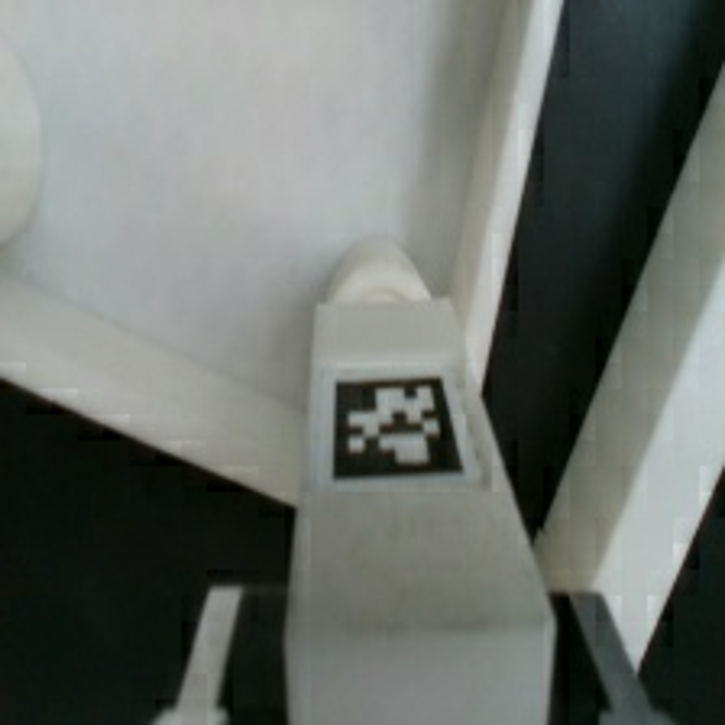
The spot at [493, 166] and the spot at [694, 89] differ in depth, and the closer of them is the spot at [493, 166].
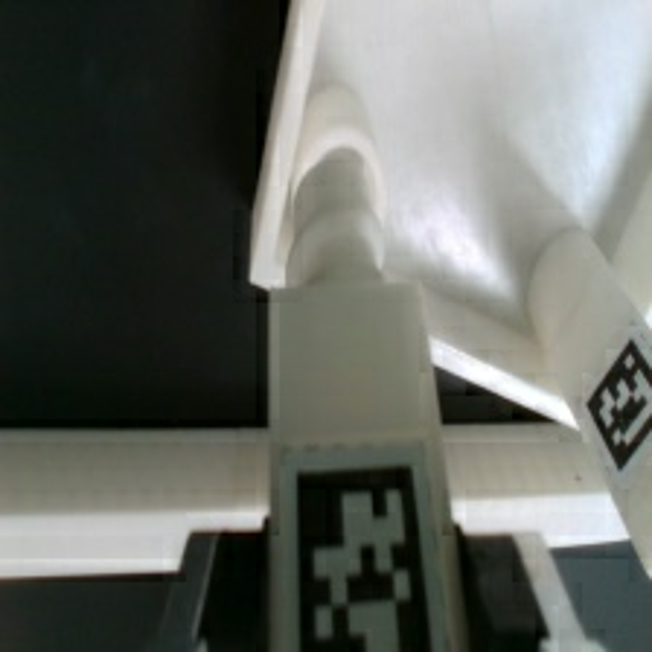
The spot at [237, 382] and the spot at [309, 356] differ in depth, and the closer of them is the spot at [309, 356].
